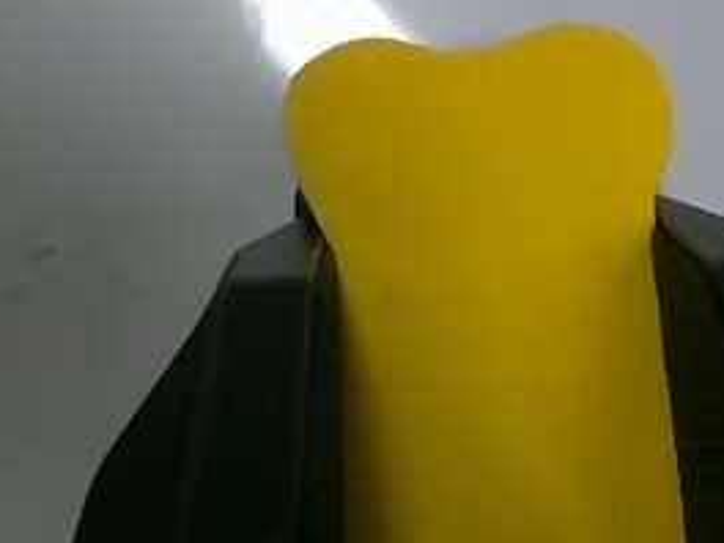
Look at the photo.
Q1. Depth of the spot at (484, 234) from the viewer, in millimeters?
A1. about 91mm

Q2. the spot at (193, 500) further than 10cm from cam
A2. no

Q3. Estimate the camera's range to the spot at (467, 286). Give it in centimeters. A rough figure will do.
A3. about 9cm

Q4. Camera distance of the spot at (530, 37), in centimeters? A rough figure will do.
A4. about 10cm

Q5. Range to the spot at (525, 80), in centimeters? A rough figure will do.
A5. about 10cm

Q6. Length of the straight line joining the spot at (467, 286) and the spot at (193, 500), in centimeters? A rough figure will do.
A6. about 3cm

